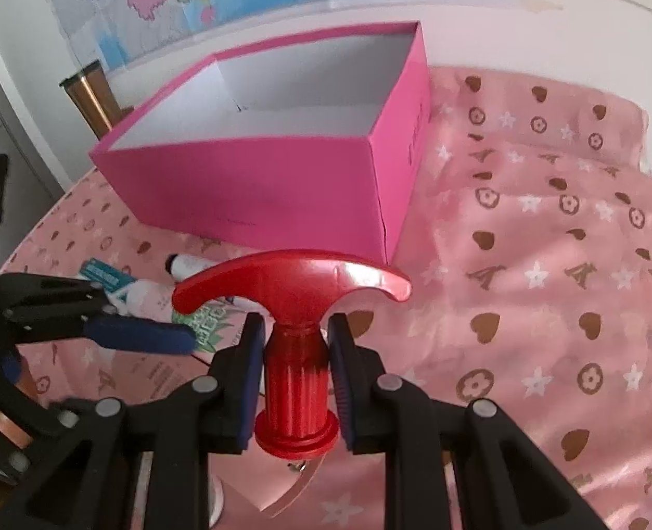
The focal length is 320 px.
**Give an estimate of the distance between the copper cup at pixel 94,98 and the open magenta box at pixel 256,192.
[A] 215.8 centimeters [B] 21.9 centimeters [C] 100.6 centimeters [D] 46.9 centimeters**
D

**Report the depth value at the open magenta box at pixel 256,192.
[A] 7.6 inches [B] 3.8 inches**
A

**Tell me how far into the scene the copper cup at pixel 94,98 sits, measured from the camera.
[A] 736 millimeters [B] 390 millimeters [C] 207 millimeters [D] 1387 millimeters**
B

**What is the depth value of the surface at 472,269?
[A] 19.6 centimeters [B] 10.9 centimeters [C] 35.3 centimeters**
A

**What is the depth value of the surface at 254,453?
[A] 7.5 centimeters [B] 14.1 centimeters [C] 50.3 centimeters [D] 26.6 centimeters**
B

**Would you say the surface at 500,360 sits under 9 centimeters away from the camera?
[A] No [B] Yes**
A

